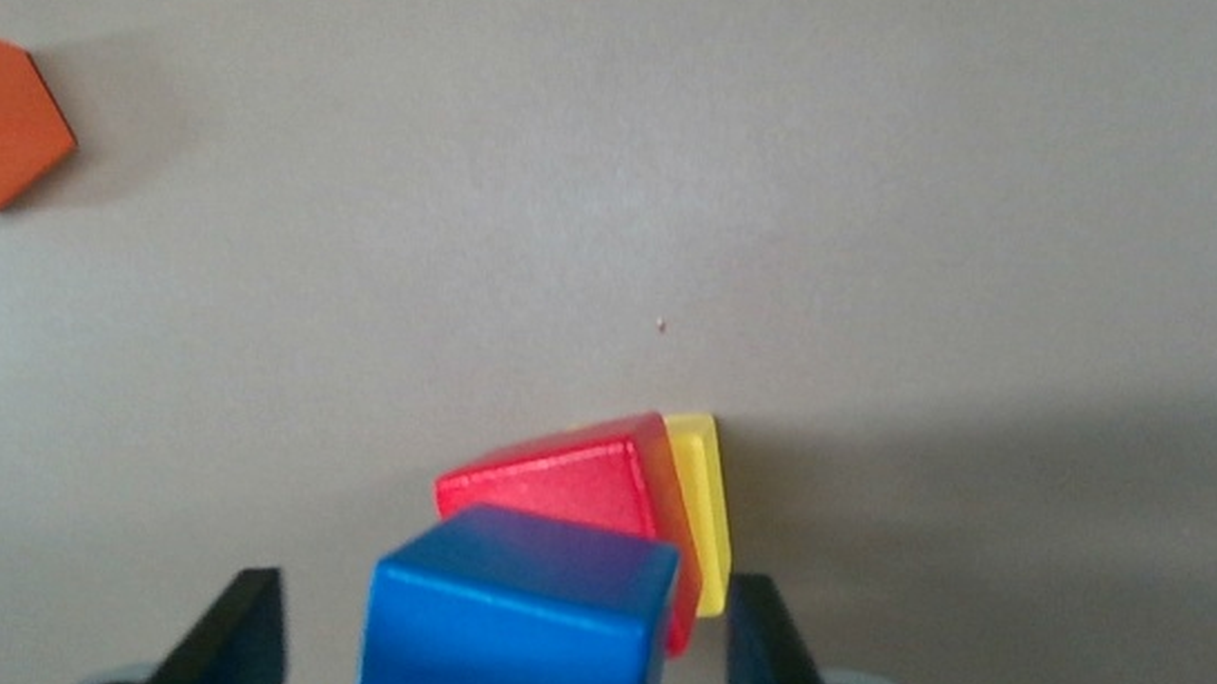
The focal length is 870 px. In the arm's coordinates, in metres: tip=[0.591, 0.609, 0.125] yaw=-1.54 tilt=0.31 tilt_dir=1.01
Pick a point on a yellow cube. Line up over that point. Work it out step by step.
Yellow cube: at (692, 431)
Spot straight below the gripper: (515, 604)
Error right in the image ≈ 0.024 m
Error up in the image ≈ 0.024 m
Image right, in the arm's axes = (cos(yaw), sin(yaw)) = (cos(-1.54), sin(-1.54)) = (0.031, -1.000)
Image up, in the arm's axes = (-sin(yaw), cos(yaw)) = (1.000, 0.031)
Move = error right × image right + error up × image up = 0.024 × (0.031, -1.000) + 0.024 × (1.000, 0.031) = (0.025, -0.023) m
Goal = tip + move = (0.591, 0.609) + (0.025, -0.023) = (0.616, 0.586) m
Length of the move = √(0.025² + (-0.023)²) = 0.034 m
Lined up already (within 0.02 m)? 0.034 ≥ 0.02, so no
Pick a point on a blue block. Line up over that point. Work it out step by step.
Blue block: at (513, 631)
Spot straight below the gripper: (515, 604)
Error right in the image ≈ 0.008 m
Error up in the image ≈ 0.004 m
Image right, in the arm's axes = (cos(yaw), sin(yaw)) = (cos(-1.54), sin(-1.54)) = (0.031, -1.000)
Image up, in the arm's axes = (-sin(yaw), cos(yaw)) = (1.000, 0.031)
Move = error right × image right + error up × image up = 0.008 × (0.031, -1.000) + 0.004 × (1.000, 0.031) = (0.004, -0.008) m
Goal = tip + move = (0.591, 0.609) + (0.004, -0.008) = (0.595, 0.601) m
Length of the move = √(0.004² + (-0.008)²) = 0.009 m
Lined up already (within 0.02 m)? 0.009 < 0.02, so yes
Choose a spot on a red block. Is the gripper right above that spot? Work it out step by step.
Red block: at (602, 475)
Spot straight below the gripper: (515, 604)
Error right in the image ≈ 0.012 m
Error up in the image ≈ 0.021 m
Image right, in the arm's axes = (cos(yaw), sin(yaw)) = (cos(-1.54), sin(-1.54)) = (0.031, -1.000)
Image up, in the arm's axes = (-sin(yaw), cos(yaw)) = (1.000, 0.031)
Move = error right × image right + error up × image up = 0.012 × (0.031, -1.000) + 0.021 × (1.000, 0.031) = (0.021, -0.011) m
Goal = tip + move = (0.591, 0.609) + (0.021, -0.011) = (0.612, 0.598) m
Length of the move = √(0.021² + (-0.011)²) = 0.024 m
Lined up (within 0.02 m)? 0.024 ≥ 0.02, so no
